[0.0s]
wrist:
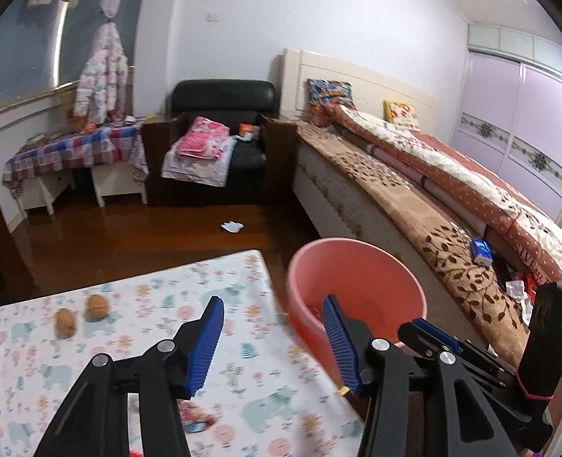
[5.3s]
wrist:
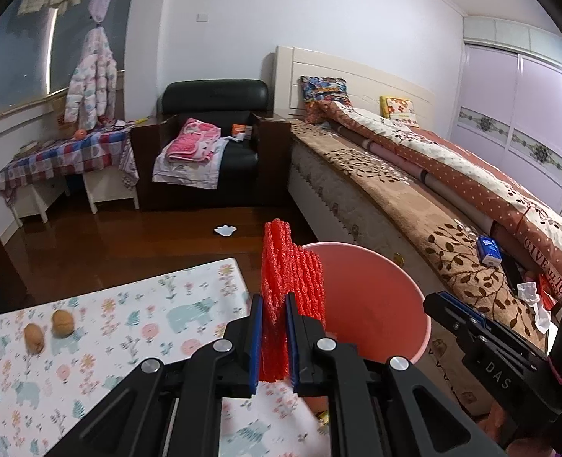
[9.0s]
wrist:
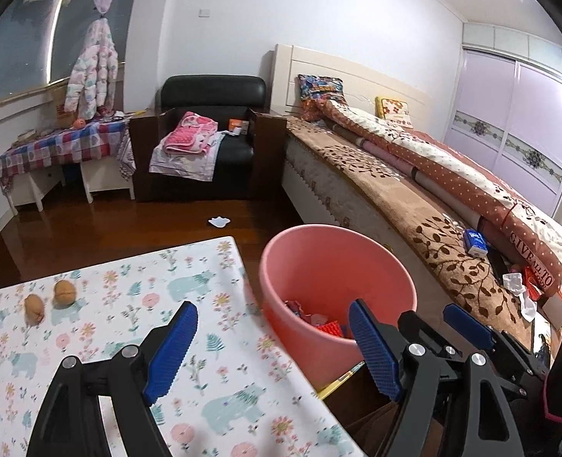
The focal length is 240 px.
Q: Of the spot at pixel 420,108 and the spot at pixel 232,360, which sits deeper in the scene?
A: the spot at pixel 420,108
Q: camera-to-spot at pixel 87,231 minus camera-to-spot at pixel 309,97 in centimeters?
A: -56.9 centimeters
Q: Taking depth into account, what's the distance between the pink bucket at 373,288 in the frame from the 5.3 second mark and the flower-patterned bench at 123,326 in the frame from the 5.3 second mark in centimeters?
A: 37.4 centimeters
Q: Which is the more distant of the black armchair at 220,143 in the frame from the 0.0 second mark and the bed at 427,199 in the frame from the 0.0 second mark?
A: the black armchair
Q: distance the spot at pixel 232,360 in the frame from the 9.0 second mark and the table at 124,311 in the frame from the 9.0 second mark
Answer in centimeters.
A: 14.7 centimeters
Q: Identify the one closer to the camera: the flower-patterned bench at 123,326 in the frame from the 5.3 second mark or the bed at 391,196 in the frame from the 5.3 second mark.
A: the flower-patterned bench
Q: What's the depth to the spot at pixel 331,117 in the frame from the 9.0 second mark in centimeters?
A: 134.4 centimeters
